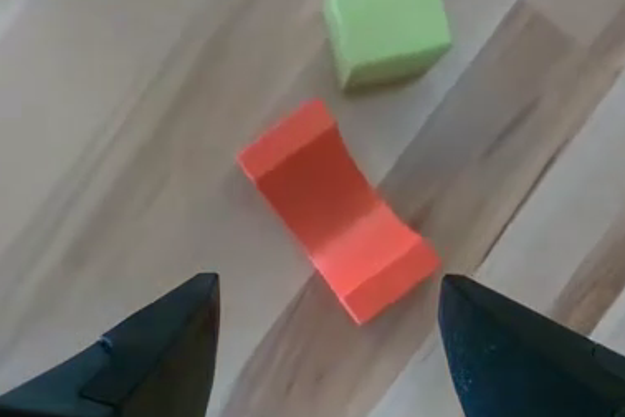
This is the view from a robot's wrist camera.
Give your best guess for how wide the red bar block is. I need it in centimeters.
2.8
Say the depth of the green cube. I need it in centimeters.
15.5
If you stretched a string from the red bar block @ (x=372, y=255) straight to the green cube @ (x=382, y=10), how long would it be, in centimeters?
7.2
